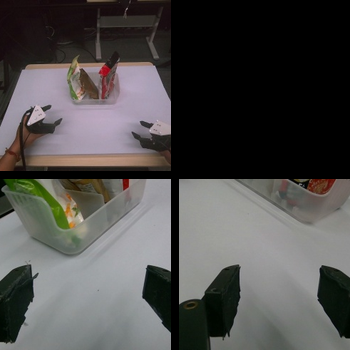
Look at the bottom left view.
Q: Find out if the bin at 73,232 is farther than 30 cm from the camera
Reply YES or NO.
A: NO.
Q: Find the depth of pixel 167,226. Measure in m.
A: Roughly 0.257 m.
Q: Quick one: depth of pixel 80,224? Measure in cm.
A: Roughly 19.9 cm.
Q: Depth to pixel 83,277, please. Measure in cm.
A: Roughly 20.4 cm.
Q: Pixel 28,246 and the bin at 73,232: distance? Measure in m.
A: Roughly 0.111 m.
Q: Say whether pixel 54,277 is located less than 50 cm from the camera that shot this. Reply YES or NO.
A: YES.
